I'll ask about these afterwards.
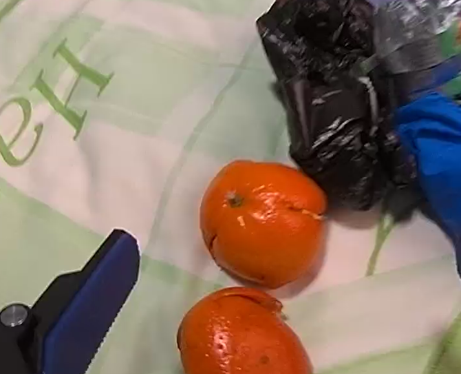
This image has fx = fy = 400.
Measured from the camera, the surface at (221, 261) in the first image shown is 17 centimeters away.
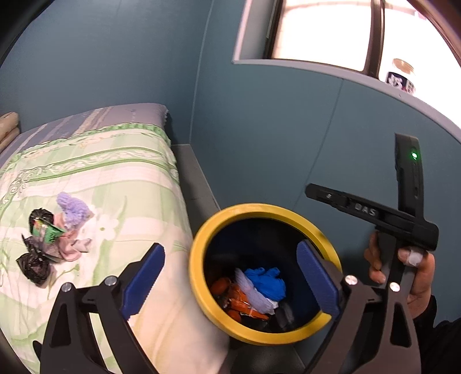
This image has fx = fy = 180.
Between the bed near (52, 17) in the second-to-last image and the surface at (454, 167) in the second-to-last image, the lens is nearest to the surface at (454, 167) in the second-to-last image.
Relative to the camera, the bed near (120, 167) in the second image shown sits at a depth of 42 centimeters.
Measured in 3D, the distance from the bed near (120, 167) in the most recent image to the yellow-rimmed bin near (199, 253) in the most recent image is 34 centimeters.
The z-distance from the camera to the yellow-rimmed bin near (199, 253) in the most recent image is 25 centimeters.
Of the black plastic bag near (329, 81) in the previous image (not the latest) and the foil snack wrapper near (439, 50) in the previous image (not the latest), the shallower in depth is the foil snack wrapper.
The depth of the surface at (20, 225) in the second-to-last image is 20 centimeters.
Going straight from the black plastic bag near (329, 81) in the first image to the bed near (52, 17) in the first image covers 26 centimeters.
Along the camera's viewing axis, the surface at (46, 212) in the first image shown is 21 centimeters out.
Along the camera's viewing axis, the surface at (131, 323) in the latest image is 17 centimeters out.
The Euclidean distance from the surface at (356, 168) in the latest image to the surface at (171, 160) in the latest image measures 59 centimeters.
